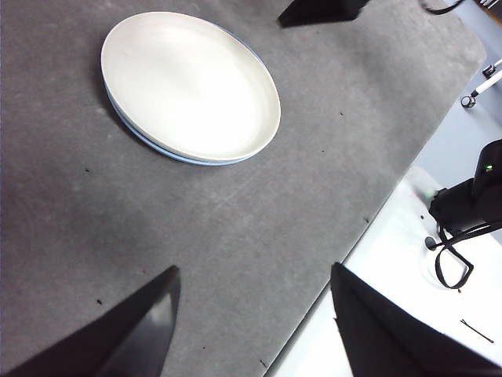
How far away does the white plate seen at (183, 80) sit from the point where this was shot?
(A) 16.6 inches (B) 36.1 inches
Answer: A
I'd like to know the width of the white plate seen at (183, 80).
(A) 5.2 inches (B) 3.4 inches (C) 8.1 inches
Answer: C
